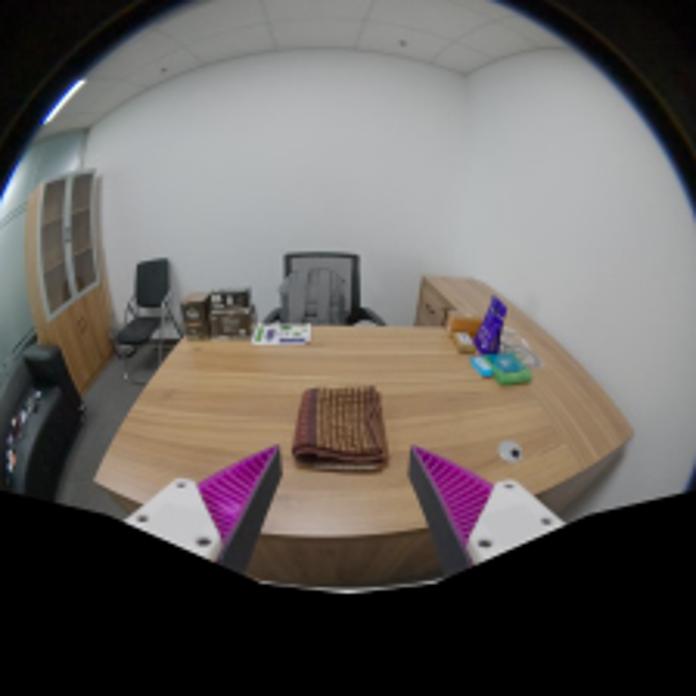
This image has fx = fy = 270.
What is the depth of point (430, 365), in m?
0.792
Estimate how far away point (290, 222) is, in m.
1.697
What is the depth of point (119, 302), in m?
1.790
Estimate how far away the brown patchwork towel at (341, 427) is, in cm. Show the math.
Real size ≈ 17.0 cm
Opposite edges: (296, 427), (383, 427)
Size in the image = 383 − 296 = 87 px
Depth = focal length × real size / size in the image = 270 × 17.0 / 87 = 52.8 cm
